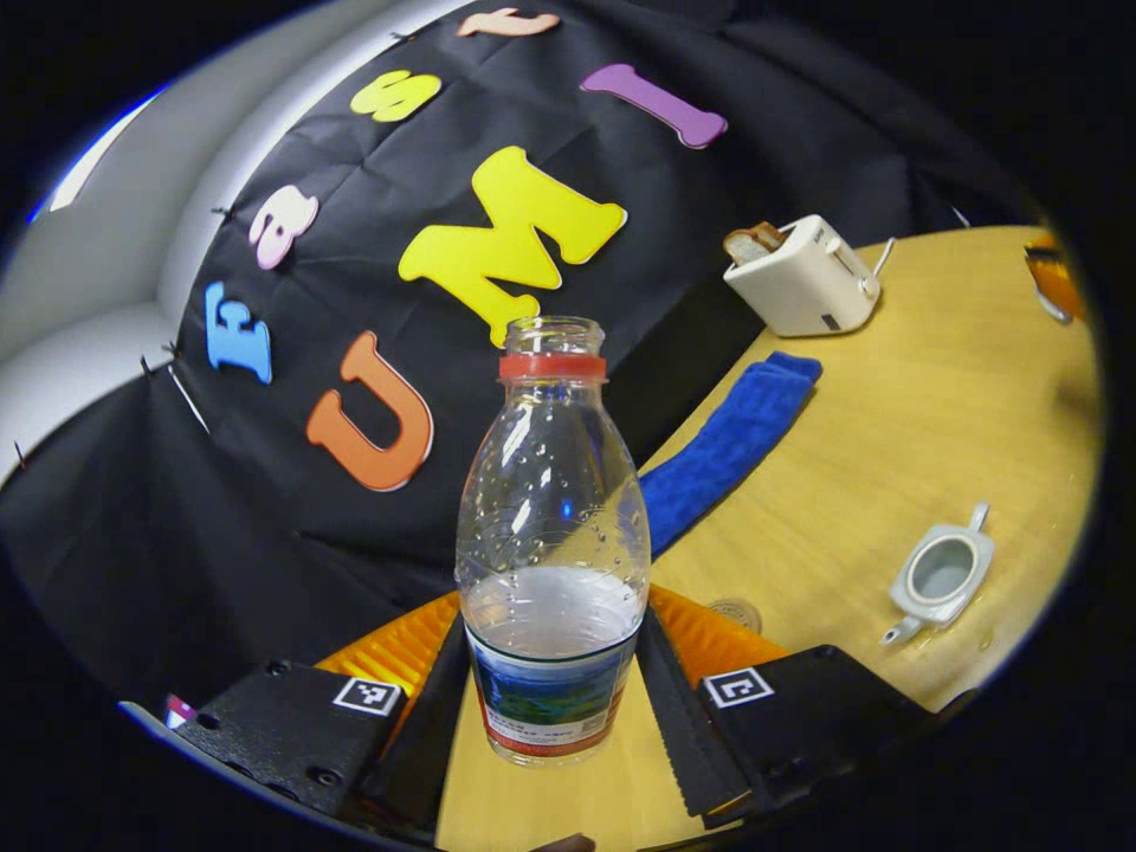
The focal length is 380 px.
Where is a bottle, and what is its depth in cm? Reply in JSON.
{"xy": [553, 530], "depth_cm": 9.4}
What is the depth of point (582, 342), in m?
0.100
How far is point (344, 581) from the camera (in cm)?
69.9
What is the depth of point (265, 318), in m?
0.667
